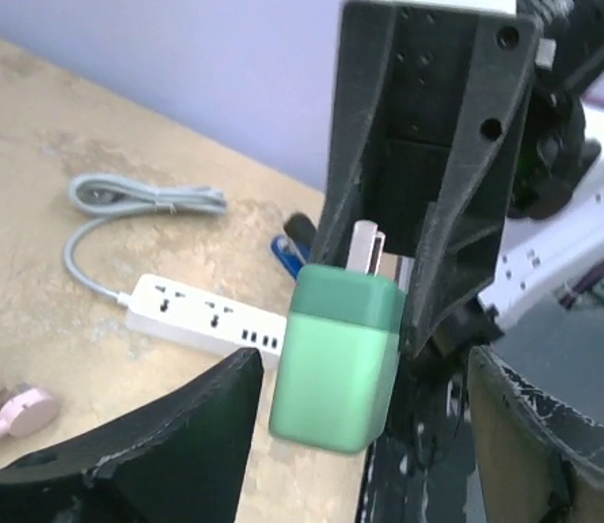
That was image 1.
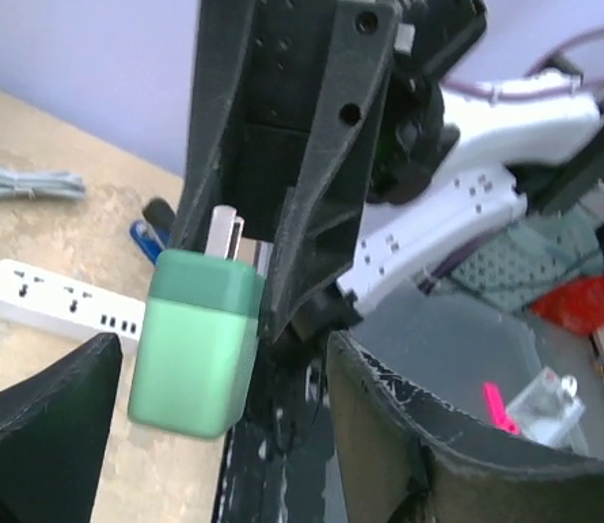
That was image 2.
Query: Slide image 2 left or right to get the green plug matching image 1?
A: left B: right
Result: B: right
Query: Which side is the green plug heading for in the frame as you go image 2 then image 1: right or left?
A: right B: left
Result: A: right
